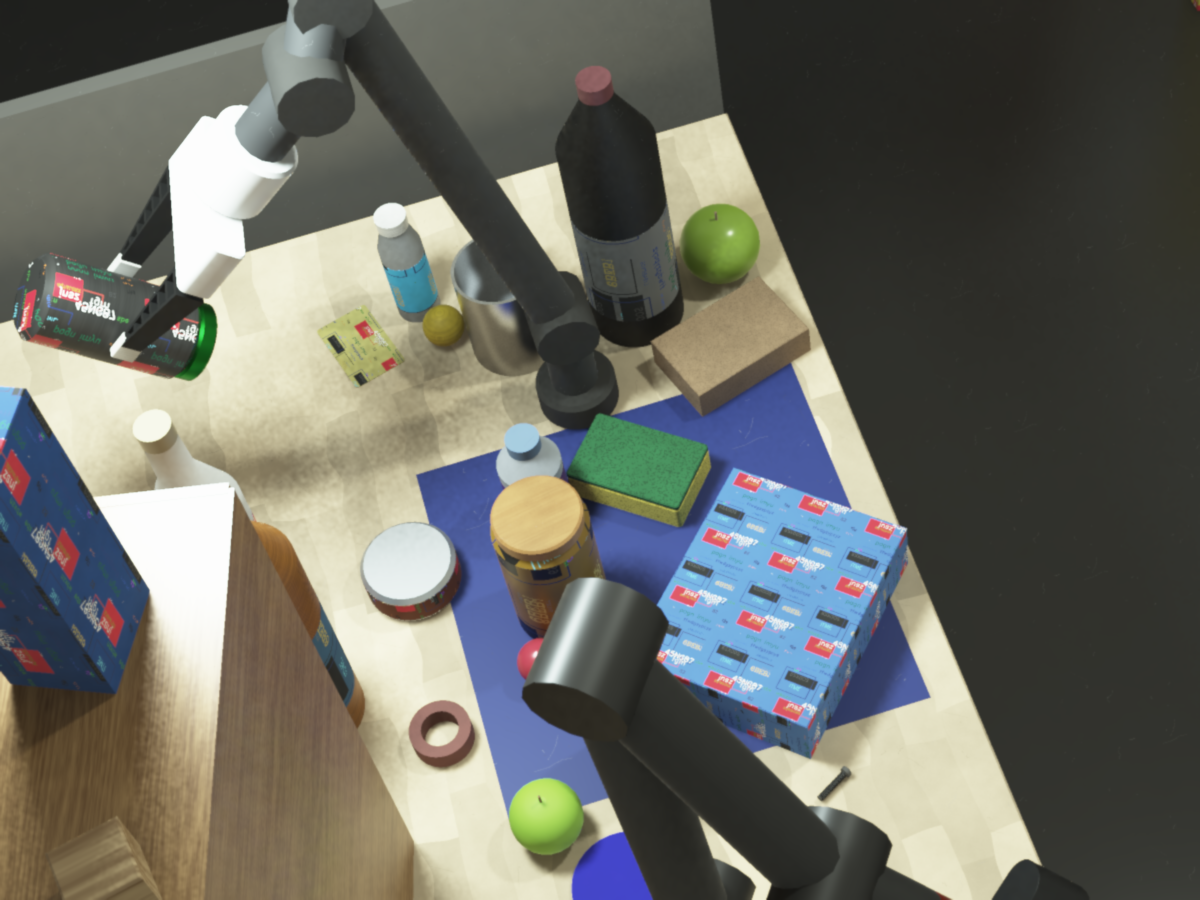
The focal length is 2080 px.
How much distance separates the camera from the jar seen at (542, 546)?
1.65 meters

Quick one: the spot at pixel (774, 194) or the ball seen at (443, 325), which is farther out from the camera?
The spot at pixel (774, 194)

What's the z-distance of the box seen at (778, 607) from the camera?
1.70 meters

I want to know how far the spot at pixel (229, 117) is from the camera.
1.52 meters

